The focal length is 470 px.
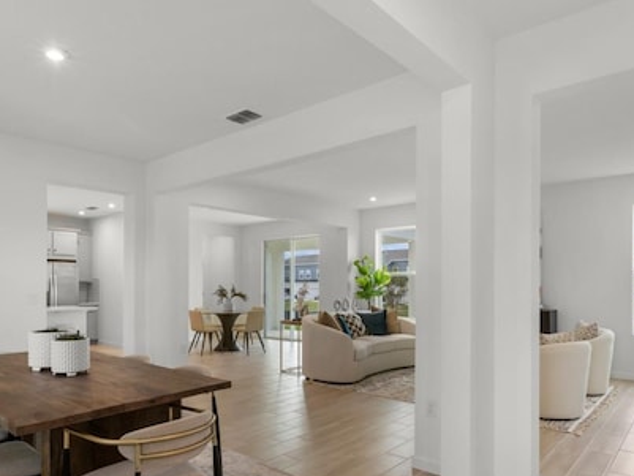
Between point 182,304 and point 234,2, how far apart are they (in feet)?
13.5

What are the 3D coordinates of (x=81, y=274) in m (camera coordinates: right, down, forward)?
(-5.07, 0.80, 9.88)

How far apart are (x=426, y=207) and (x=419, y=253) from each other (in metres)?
0.32

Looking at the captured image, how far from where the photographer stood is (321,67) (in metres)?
3.34

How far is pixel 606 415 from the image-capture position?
4.54 meters

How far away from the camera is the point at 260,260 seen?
434 inches

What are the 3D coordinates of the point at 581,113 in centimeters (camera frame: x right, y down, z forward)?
(229, -107, 424)

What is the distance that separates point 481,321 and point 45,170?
14.8 feet

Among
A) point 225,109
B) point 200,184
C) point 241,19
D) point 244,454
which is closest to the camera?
point 241,19

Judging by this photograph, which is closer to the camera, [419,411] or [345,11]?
[345,11]

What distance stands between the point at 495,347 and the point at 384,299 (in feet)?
21.0

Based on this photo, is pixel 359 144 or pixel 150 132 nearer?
pixel 359 144

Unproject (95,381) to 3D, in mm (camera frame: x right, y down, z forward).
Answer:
(-1129, 736, 2302)

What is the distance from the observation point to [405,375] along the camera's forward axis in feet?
20.6

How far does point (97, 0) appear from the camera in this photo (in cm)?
255

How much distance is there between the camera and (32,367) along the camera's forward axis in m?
2.61

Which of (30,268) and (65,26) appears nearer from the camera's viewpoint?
(65,26)

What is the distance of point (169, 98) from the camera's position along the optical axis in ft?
12.7

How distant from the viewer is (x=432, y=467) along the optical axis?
3083 millimetres

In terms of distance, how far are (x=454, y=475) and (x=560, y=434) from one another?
1.95 metres

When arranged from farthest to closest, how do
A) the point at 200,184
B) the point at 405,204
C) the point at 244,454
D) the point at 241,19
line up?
1. the point at 405,204
2. the point at 200,184
3. the point at 244,454
4. the point at 241,19

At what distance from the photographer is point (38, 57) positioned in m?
3.14

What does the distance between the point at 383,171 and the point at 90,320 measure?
725 cm
